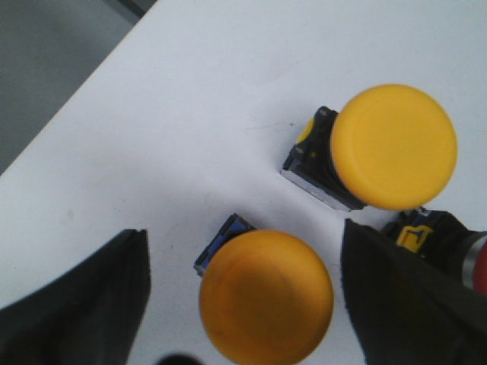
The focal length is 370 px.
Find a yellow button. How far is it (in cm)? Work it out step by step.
Pixel: (266, 297)
Edges: (199, 297), (333, 297)
Span in pixels = 333 − 199 = 134 px
Actual span ≈ 3.9 cm
Distance from the camera = focal length × actual span ÷ span in pixels = 370 × 3.9 ÷ 134 = 10.8 cm
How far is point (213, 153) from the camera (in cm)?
18.5
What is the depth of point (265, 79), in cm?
19.2
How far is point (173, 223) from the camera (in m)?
0.180
